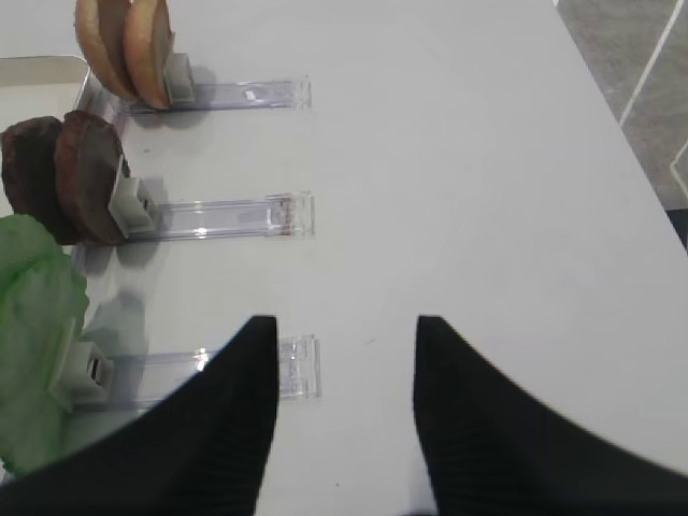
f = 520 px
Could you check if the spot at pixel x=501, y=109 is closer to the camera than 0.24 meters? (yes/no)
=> No.
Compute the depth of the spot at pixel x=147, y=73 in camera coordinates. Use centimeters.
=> Approx. 42.3 centimeters.
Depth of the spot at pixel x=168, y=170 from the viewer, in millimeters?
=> Approx. 439 millimeters.
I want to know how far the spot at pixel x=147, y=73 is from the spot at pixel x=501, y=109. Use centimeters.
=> Approx. 30.6 centimeters.
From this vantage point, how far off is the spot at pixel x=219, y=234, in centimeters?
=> Approx. 40.1 centimeters.
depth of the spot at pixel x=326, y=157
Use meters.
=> Approx. 0.447 meters.
